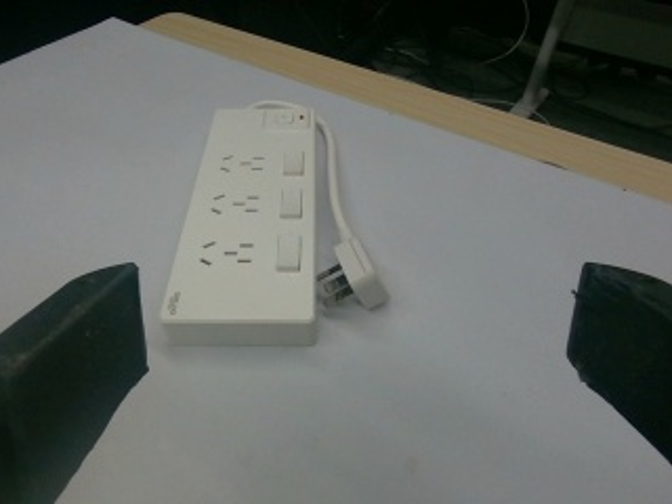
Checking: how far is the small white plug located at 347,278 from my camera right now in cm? 25.7
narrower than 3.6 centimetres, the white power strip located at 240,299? no
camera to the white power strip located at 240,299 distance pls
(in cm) 25.6
